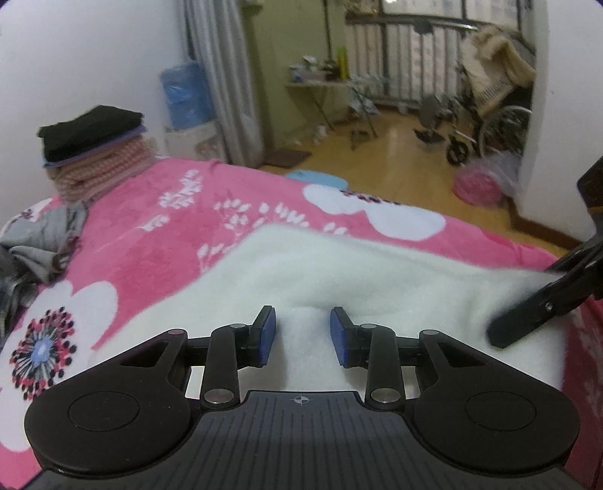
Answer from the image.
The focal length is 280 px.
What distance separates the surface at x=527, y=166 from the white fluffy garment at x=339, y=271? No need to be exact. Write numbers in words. One thousand two hundred seventy-nine millimetres.
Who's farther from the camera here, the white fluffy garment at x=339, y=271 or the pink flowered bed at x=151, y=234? The pink flowered bed.
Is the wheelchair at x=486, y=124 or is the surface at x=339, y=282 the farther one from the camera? The wheelchair at x=486, y=124.
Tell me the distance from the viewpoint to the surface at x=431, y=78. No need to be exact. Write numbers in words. Two thousand one hundred forty-two millimetres.
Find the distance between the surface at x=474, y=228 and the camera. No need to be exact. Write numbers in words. Two hundred ninety-three millimetres.
